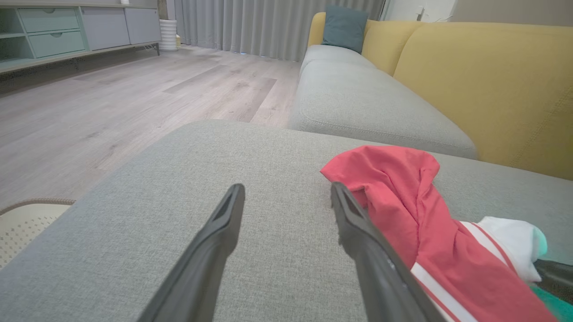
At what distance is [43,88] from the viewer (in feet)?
4.53

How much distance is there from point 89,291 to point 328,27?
2818 mm

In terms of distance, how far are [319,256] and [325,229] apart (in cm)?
3.3

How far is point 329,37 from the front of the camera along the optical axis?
2358 mm

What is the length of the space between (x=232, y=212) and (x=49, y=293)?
203 millimetres

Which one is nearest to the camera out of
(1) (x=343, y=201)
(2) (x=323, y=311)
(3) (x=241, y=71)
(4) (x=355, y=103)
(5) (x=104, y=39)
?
(1) (x=343, y=201)

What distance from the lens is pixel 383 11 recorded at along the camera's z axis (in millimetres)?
2801

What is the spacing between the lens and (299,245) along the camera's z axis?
21.3 centimetres

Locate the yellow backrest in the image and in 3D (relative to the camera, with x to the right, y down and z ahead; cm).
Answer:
[492, 89], at (63.9, -25.2, 64.4)

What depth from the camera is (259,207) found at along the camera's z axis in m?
0.25

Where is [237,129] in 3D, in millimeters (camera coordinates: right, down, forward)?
(-95, -82, 428)

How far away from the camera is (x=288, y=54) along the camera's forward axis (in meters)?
3.39

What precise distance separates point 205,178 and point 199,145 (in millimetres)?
98

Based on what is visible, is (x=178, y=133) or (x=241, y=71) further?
(x=241, y=71)

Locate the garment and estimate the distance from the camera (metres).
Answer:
(402, 192), 0.231 metres

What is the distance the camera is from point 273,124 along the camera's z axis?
1345mm

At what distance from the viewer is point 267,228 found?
22.6cm

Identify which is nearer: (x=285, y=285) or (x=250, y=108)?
(x=285, y=285)

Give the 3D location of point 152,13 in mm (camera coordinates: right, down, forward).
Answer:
(-1443, -1708, 2285)
